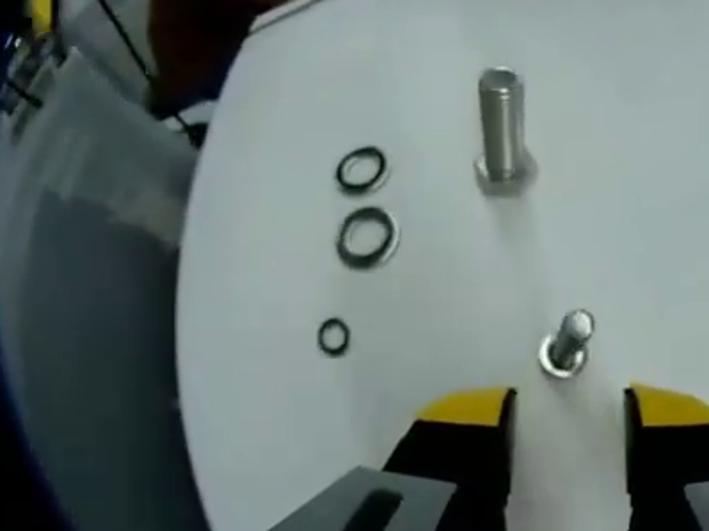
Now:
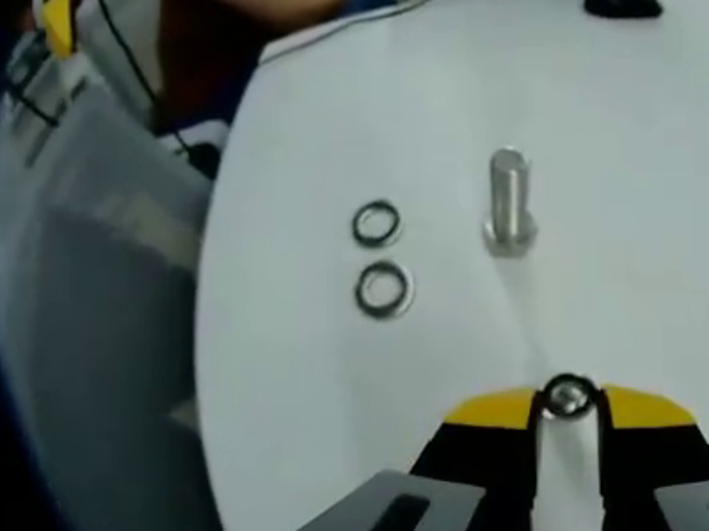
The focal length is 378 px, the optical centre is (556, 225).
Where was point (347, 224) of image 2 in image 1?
[331, 172]
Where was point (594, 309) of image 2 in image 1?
[598, 251]
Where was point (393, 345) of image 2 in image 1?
[378, 294]
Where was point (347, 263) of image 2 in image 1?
[330, 212]
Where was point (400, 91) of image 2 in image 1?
[391, 43]
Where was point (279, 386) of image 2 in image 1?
[258, 347]
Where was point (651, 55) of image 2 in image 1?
[651, 4]
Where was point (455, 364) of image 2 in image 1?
[444, 314]
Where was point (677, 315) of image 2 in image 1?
[691, 257]
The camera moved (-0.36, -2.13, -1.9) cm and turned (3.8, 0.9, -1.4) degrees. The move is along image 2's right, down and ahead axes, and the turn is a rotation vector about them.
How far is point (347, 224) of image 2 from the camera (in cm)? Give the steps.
Same point in image 1: (331, 172)
Lens distortion: too large to triangulate
Estimated depth ≈ 22.0 cm
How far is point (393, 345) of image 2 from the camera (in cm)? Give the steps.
Same point in image 1: (378, 294)
Lens distortion: too large to triangulate
Estimated depth ≈ 18.2 cm
